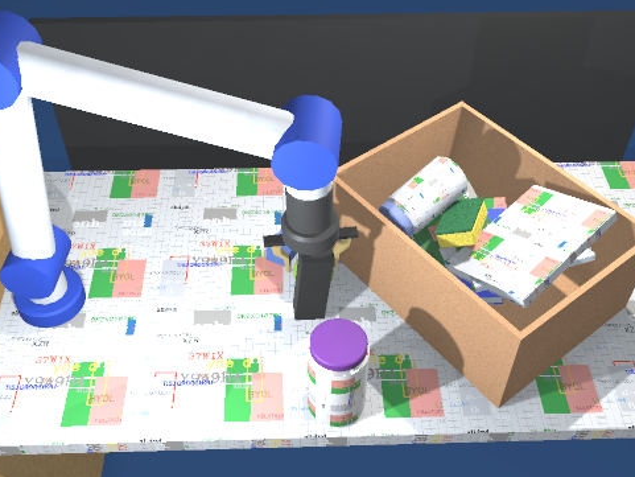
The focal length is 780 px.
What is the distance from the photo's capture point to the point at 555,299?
1267 millimetres

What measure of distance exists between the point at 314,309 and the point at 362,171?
0.789ft

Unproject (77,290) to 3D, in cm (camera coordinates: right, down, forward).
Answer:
(-37.9, 8.1, 123.5)

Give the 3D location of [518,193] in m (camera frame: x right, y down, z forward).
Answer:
(0.341, -0.076, 1.329)

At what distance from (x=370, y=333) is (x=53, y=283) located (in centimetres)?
48.3

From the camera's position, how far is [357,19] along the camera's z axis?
148.4 cm

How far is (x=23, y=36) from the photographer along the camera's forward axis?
0.91 meters

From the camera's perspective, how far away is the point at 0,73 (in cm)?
87.6

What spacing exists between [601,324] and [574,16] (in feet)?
2.04

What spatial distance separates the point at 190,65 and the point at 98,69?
65.7 centimetres

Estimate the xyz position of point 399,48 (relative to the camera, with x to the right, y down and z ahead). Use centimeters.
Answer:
(16.1, -37.4, 153.3)

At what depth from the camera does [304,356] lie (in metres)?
1.20

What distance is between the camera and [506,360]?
105.9 cm

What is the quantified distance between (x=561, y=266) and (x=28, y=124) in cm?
73.3

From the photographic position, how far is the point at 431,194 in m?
1.16

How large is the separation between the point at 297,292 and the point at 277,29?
22.94 inches

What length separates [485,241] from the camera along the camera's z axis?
1175 millimetres

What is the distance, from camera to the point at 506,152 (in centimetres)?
130.5
